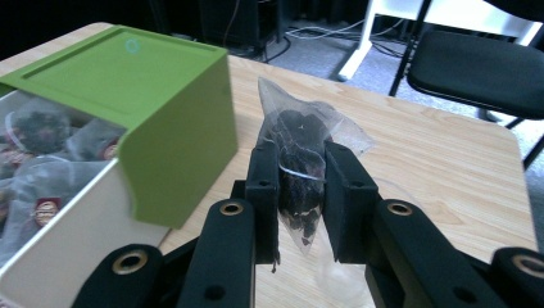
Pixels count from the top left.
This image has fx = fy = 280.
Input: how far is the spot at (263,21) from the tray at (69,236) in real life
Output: Roughly 179.5cm
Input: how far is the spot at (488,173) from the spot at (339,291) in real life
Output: Roughly 23.2cm
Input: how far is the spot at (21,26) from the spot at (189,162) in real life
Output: Roughly 113.8cm
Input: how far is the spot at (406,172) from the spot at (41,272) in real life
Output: Roughly 32.8cm
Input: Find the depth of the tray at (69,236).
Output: Roughly 15.7cm
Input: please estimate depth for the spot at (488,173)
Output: Roughly 31.7cm
